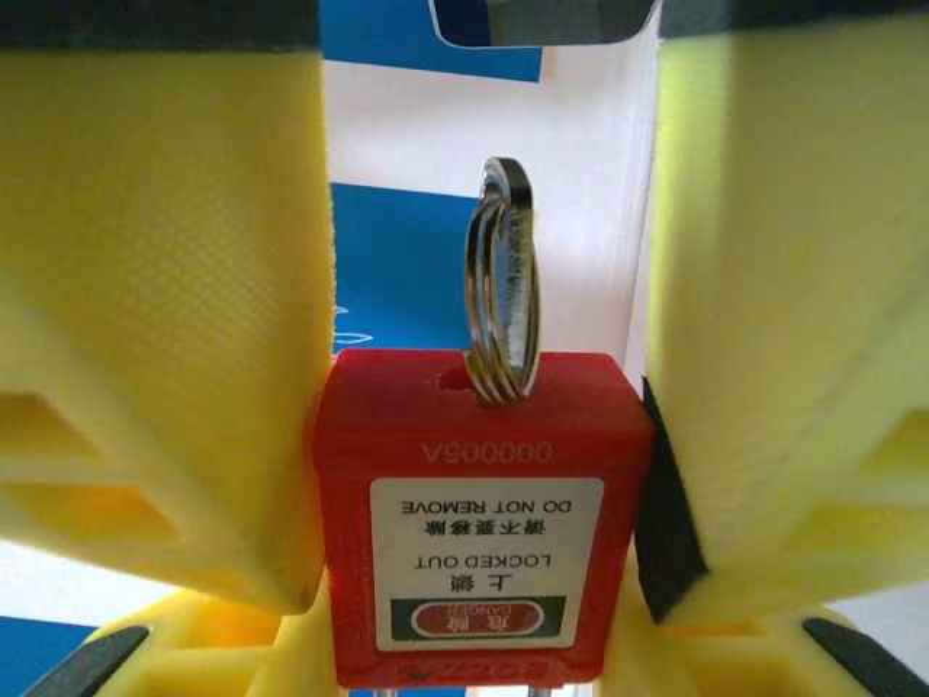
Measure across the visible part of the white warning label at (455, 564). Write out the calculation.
Physical span ≈ 2.6 cm
Edge pixels: (373, 564), (587, 564)
Apparent span = 587 - 373 = 214 px
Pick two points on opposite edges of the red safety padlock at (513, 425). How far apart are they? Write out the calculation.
Physical span ≈ 3.7 cm
Edge pixels: (314, 425), (651, 425)
Apparent span = 651 - 314 = 337 px
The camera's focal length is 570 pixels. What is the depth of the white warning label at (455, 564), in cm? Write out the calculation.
Depth = focal length * physical span / apparent span = 570 * 2.6 / 214 = 6.9 cm
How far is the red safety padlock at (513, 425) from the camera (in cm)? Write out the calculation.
Depth = focal length * physical span / apparent span = 570 * 3.7 / 337 = 6.3 cm
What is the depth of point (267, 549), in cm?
5.5
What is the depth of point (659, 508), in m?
0.063
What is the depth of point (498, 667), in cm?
7.8
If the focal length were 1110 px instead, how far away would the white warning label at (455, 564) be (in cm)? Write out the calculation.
Depth = focal length * physical span / apparent span = 1110 * 2.6 / 214 = 13.5 cm
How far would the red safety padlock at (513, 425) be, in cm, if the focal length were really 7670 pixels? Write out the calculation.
Depth = focal length * physical span / apparent span = 7670 * 3.7 / 337 = 84.2 cm
